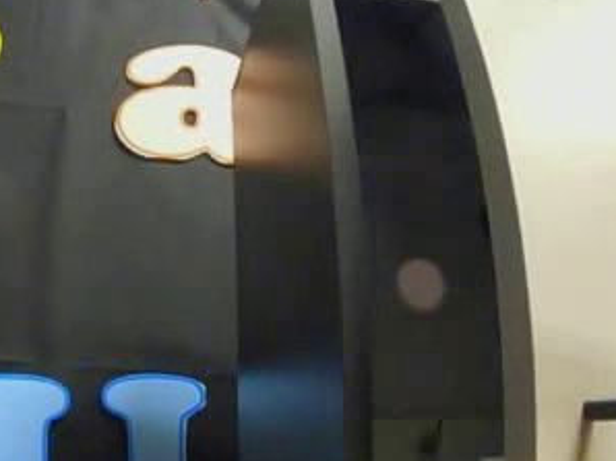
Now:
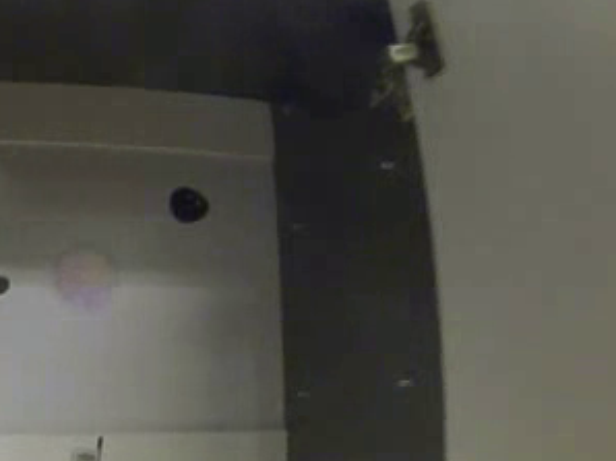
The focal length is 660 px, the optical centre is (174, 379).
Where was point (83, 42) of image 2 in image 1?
[423, 79]
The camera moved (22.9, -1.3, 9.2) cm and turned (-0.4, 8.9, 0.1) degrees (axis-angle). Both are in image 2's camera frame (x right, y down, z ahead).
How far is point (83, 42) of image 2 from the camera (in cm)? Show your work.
Same point in image 1: (423, 79)
Lens distortion: too large to triangulate
Depth ≈ 48.6 cm
